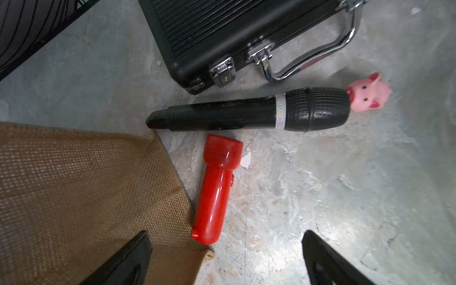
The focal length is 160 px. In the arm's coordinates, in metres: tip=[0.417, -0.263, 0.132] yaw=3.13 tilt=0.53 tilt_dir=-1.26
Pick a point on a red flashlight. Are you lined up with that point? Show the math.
Red flashlight: at (222, 149)
Going straight down, the gripper lands at: (241, 188)
Gap right in the picture ≈ -0.019 m
Gap up in the picture ≈ 0.050 m
Picture right, in the arm's axes = (cos(yaw), sin(yaw)) = (cos(3.13), sin(3.13)) = (-1.000, 0.012)
Picture up, in the arm's axes = (-sin(yaw), cos(yaw)) = (-0.012, -1.000)
Move = gap right × picture right + gap up × picture up = -0.019 × (-1.000, 0.012) + 0.050 × (-0.012, -1.000) = (0.018, -0.050) m
New position = tip + move = (0.417, -0.263) + (0.018, -0.050) = (0.435, -0.313) m
Distance to move = √(0.018² + (-0.050)²) = 0.053 m
Lined up (within 0.02 m)? 0.053 ≥ 0.02, so no
